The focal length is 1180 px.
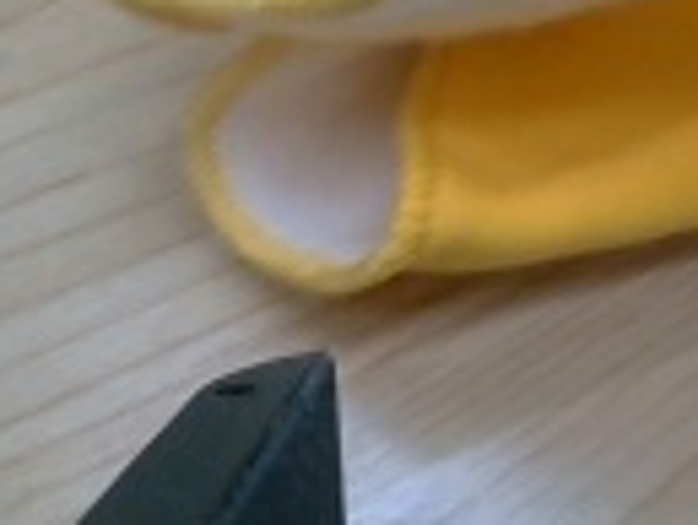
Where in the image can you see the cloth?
(652,24)

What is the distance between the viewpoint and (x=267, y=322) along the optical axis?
4.99 inches

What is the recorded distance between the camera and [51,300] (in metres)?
0.132

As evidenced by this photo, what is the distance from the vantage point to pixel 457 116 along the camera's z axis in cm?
12.0

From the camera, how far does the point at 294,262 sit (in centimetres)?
12.2

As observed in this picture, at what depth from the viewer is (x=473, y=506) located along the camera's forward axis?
111mm

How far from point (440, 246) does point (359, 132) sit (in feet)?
0.053

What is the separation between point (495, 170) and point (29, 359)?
51 mm

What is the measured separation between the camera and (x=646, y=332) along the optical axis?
0.120m

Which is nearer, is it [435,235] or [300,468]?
[300,468]

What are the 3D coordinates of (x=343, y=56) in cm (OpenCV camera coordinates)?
(0.0, -2.1, 12.6)

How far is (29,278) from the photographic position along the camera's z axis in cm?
13.4

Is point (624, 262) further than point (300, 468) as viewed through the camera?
Yes

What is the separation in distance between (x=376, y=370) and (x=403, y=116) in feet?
0.084

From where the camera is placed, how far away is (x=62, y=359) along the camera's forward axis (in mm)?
127

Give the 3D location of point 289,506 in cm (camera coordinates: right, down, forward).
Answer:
(-0.4, 1.7, 8.2)
